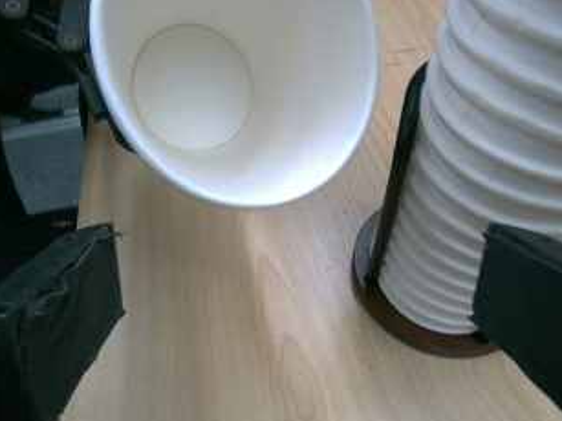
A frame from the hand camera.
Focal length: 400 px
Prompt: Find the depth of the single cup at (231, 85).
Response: 177 mm

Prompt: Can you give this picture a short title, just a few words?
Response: White cup above a wooden tabletop

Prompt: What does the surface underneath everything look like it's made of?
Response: It looks like light wood or a wood-effect laminate, with a visible grain.

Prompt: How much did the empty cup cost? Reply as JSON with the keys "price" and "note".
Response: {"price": null, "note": "The photo doesn't show what the cup cost, so I can't tell."}

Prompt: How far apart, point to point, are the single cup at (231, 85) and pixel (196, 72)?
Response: 16 mm

